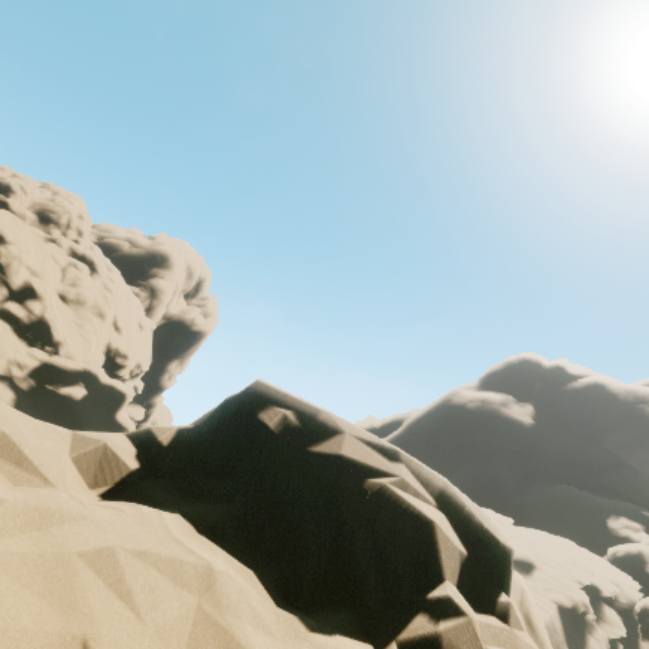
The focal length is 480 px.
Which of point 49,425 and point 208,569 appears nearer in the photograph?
point 208,569

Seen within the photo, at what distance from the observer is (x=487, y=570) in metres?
4.97

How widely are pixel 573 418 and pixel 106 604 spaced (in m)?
84.0

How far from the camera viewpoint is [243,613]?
3.00 metres

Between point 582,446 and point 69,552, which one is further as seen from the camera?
point 582,446

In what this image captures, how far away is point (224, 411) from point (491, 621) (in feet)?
10.7

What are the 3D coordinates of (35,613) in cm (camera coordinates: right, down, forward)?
(-127, 127, 188)

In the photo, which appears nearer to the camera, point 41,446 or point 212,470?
point 41,446

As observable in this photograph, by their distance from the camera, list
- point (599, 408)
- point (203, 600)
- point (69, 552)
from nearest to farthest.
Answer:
point (69, 552) → point (203, 600) → point (599, 408)

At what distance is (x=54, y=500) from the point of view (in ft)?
8.10

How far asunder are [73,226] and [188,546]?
58.5 metres

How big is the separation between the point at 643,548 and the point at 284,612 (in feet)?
179

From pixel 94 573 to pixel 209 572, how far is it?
0.91 m

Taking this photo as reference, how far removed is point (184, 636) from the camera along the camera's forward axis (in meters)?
2.55

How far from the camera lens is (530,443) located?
2709 inches

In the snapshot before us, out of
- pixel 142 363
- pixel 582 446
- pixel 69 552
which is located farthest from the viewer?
pixel 582 446

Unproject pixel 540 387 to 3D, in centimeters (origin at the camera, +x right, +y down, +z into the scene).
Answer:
(3464, 1065, 8031)

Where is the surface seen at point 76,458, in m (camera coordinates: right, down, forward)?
(-2.14, 1.16, 3.84)

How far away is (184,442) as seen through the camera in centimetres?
479

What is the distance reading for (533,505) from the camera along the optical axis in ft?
195

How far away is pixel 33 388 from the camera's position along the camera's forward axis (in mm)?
32965

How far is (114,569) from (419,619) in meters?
2.76

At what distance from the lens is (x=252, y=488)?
4412 millimetres
